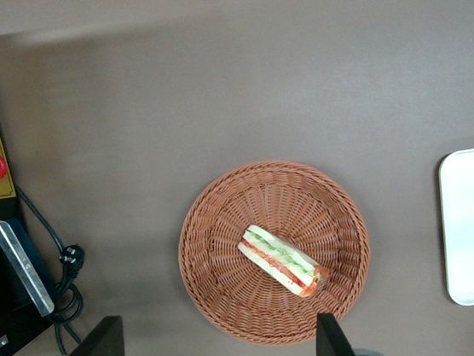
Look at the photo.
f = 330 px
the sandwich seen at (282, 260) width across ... 5.2 cm.
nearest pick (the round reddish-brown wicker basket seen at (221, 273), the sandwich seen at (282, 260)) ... The sandwich.
